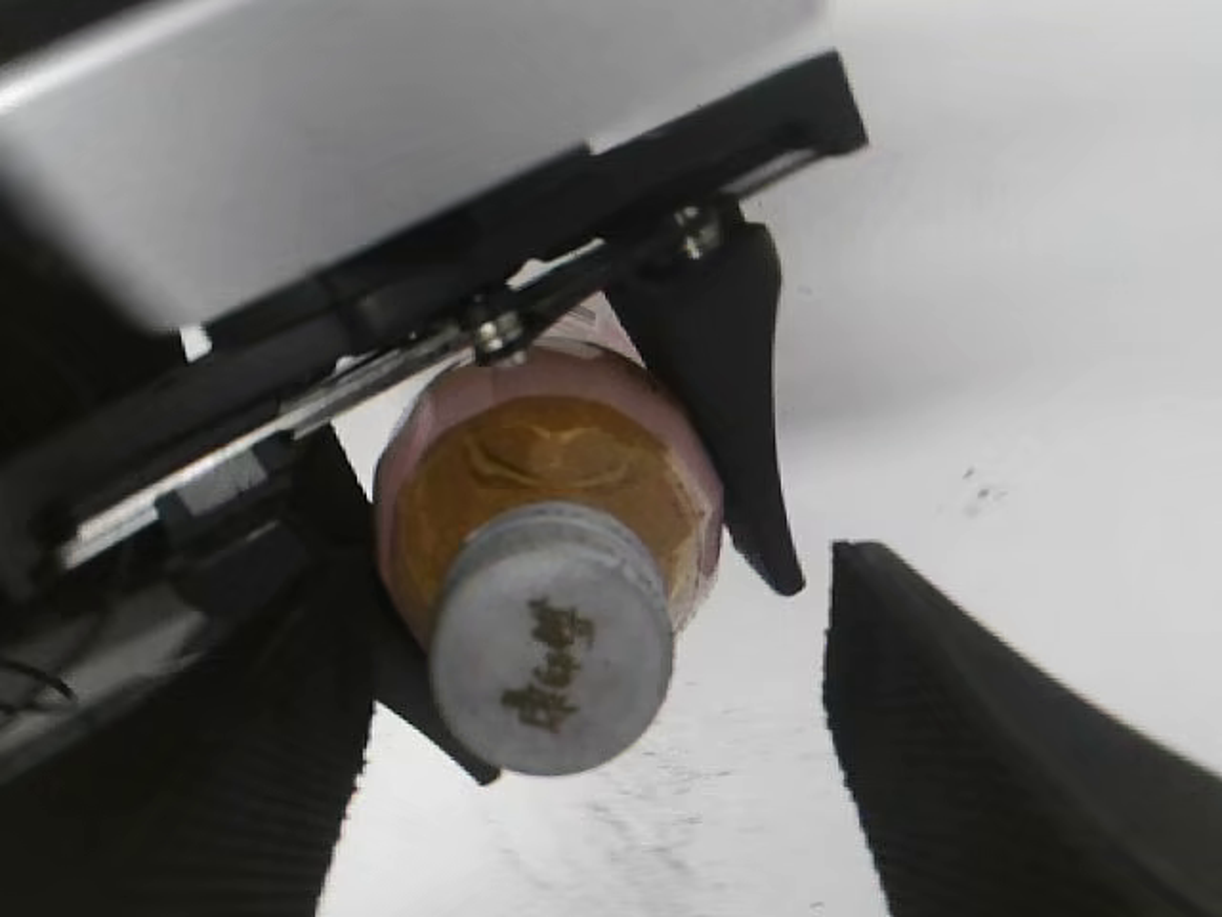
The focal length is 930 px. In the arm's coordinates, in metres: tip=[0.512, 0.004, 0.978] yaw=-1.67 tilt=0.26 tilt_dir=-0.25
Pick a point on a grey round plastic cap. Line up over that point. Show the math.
Grey round plastic cap: pixel (548, 661)
Where the gripper would land: (606, 620)
Error right in the image ~ -0.007 m
Error up in the image ~ 0.002 m
Image right, in the arm's axes = (cos(yaw), sin(yaw)) = (cos(-1.67), sin(-1.67)) = (-0.099, -0.995)
Image up, in the arm's axes = (-sin(yaw), cos(yaw)) = (0.995, -0.099)
Move = error right * image right + error up * image up = -0.007 * (-0.099, -0.995) + 0.002 * (0.995, -0.099) = (0.003, 0.007) m
New position = tip + move = (0.512, 0.004) + (0.003, 0.007) = (0.515, 0.011) m
Length of the move = sqrt(0.003**2 + 0.007**2) = 0.008 m
Lined up already (within 0.02 m)? 0.008 < 0.02, so yes
